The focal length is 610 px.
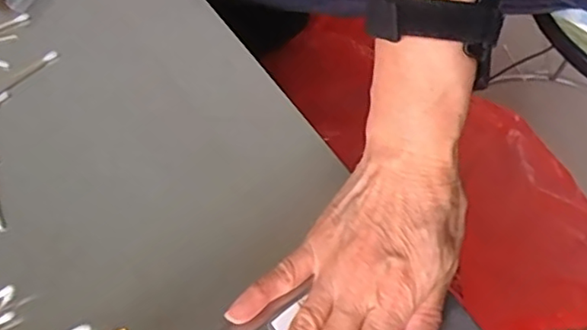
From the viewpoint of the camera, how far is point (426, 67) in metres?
0.317

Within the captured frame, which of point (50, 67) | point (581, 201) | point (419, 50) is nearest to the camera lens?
point (419, 50)

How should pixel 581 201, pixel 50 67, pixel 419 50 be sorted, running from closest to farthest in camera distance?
pixel 419 50 → pixel 50 67 → pixel 581 201

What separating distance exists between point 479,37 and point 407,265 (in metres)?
0.127

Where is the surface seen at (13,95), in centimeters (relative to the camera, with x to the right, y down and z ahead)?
(-20.5, -5.1, 43.6)

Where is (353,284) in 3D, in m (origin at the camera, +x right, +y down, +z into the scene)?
(0.033, 0.065, 0.337)

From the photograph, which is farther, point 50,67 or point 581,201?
point 581,201

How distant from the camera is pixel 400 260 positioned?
0.331 meters

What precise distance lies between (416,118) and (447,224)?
0.200ft

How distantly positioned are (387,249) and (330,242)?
0.035 metres

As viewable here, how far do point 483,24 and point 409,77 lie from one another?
0.155ft

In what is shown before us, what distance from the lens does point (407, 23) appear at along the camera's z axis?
12.18 inches

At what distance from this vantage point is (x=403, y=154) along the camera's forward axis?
0.336 metres

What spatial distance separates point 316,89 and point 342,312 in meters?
0.297

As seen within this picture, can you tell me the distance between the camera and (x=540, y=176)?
1.980 feet

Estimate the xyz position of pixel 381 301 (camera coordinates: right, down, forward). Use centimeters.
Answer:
(4.7, 7.2, 33.2)

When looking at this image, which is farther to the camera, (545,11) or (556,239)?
(556,239)

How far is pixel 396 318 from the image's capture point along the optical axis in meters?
0.331

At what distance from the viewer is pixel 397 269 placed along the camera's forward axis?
0.331 metres

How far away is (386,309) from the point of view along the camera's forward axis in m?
0.331

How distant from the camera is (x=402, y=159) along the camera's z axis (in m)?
0.337

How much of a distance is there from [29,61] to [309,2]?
0.743 ft
